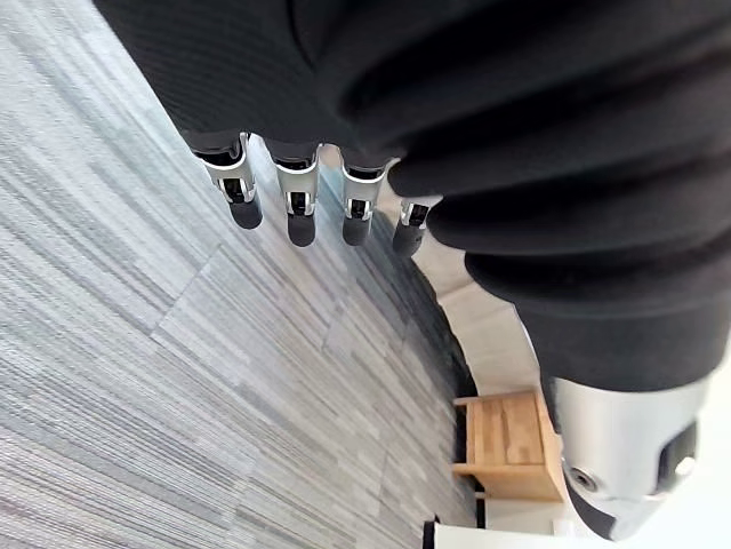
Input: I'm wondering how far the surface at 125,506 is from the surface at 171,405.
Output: Straight line: 0.174 m.
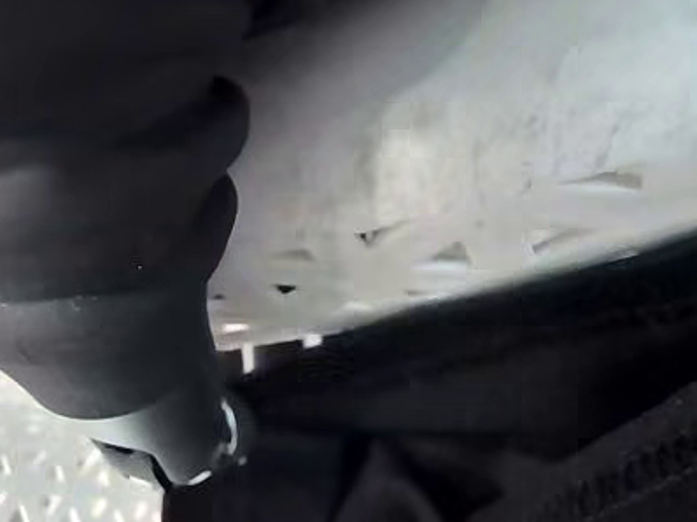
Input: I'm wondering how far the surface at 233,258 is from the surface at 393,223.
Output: Straight line: 0.027 m.
